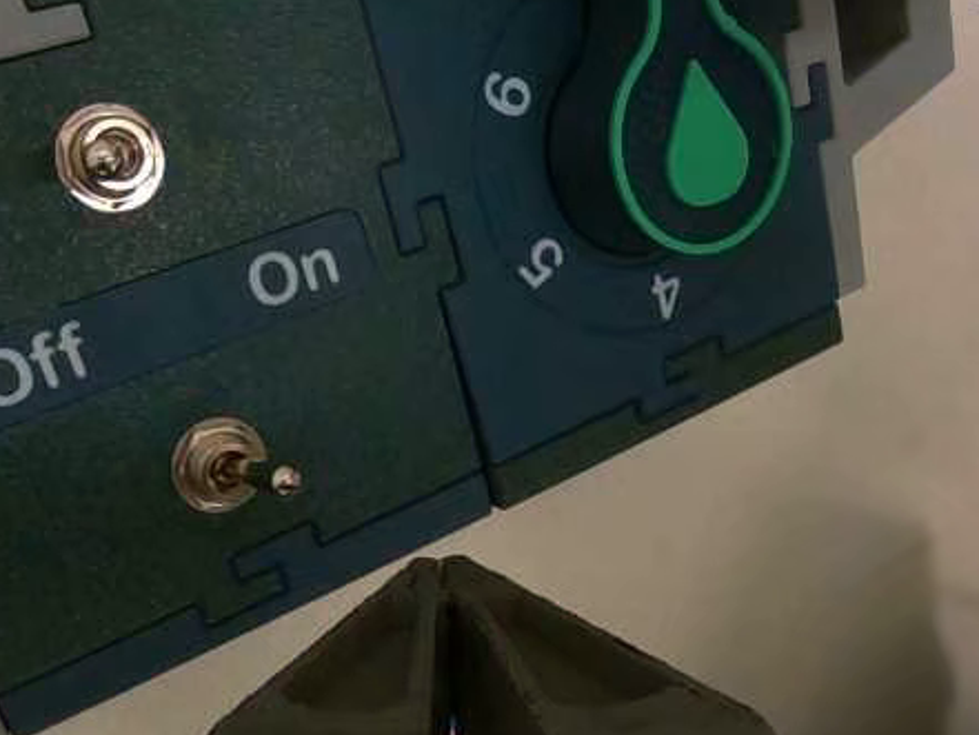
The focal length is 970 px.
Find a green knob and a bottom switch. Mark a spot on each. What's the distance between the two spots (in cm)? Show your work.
Green knob: pixel (693, 103), depth: about 17.0 cm
Bottom switch: pixel (214, 469), depth: about 16.6 cm
Offset across the image: about 10.6 cm
Depth offset = 17.0 - 16.6 = 0.4 cm
Straight-line distance = sqrt(offset across the image^2 + depth offset^2) = sqrt(10.6^2 + 0.4^2) = 10.6 cm
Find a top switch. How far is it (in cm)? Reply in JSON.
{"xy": [105, 160], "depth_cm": 15.0}
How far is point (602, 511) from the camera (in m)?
0.316
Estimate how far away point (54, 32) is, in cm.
14.4
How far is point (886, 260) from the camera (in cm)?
34.9
